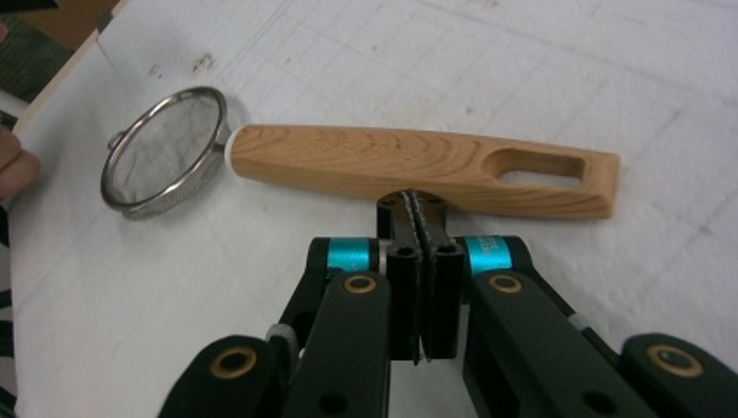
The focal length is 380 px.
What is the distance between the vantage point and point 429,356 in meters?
0.076

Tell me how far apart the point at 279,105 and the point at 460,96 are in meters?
0.082

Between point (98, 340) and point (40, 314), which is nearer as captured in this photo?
point (98, 340)

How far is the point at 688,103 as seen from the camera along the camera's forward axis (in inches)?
3.64

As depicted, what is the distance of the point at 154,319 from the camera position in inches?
5.90

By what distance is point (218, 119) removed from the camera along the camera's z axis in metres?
0.166

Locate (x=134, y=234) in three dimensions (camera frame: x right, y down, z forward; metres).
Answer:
(-0.112, 0.012, 0.180)

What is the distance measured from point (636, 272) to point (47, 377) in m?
0.226

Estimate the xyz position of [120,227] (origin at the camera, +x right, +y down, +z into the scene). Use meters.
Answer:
(-0.124, 0.009, 0.188)

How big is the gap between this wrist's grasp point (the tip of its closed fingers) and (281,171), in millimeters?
45

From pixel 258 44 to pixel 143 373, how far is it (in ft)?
0.525

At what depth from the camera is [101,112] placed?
10.01 inches

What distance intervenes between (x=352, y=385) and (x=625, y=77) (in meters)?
0.108

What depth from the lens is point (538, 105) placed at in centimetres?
11.1

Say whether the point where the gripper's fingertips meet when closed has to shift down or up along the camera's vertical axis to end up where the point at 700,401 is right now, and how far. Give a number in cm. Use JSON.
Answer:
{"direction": "down", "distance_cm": 1.7}

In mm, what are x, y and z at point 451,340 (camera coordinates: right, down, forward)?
(16, 26, 75)

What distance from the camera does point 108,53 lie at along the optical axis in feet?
0.959

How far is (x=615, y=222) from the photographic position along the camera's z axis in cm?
9.0

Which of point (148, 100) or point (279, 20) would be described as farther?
point (148, 100)

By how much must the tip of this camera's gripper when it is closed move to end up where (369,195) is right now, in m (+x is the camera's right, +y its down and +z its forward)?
(-0.008, -0.010, 0.003)

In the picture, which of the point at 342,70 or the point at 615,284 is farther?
the point at 342,70

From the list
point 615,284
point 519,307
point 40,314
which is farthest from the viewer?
point 40,314

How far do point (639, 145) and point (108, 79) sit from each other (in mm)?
321

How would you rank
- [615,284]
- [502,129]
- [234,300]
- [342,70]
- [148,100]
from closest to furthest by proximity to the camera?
[615,284] < [502,129] < [234,300] < [342,70] < [148,100]

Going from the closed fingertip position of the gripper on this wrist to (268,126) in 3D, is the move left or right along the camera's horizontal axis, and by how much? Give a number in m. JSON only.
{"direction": "left", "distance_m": 0.044}

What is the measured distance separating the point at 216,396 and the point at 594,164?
9.3 centimetres

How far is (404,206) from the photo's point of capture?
9.1cm
